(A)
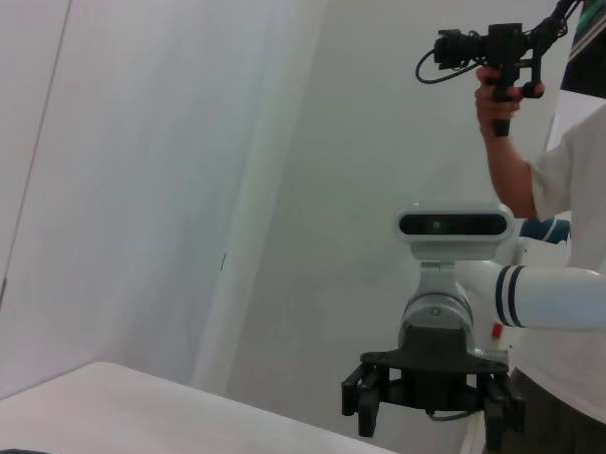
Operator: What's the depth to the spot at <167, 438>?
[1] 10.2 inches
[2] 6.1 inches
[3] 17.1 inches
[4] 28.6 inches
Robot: [4] 28.6 inches
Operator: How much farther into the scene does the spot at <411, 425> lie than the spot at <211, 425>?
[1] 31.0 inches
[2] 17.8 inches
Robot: [1] 31.0 inches
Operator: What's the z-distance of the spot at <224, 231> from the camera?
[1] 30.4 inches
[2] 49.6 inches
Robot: [2] 49.6 inches
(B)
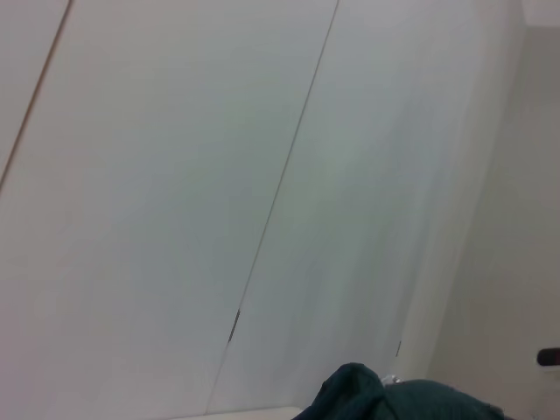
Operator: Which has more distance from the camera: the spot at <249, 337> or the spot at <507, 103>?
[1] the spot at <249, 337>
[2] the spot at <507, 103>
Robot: [2] the spot at <507, 103>
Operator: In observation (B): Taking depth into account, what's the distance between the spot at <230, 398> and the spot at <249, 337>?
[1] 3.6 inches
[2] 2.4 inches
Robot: [1] 3.6 inches
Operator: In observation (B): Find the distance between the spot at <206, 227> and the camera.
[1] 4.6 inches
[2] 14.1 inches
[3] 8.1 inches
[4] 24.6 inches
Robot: [4] 24.6 inches
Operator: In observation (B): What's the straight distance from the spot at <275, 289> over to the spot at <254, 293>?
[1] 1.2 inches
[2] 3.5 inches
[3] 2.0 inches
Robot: [3] 2.0 inches
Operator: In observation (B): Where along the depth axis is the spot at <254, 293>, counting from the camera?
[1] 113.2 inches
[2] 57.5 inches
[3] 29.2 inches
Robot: [3] 29.2 inches
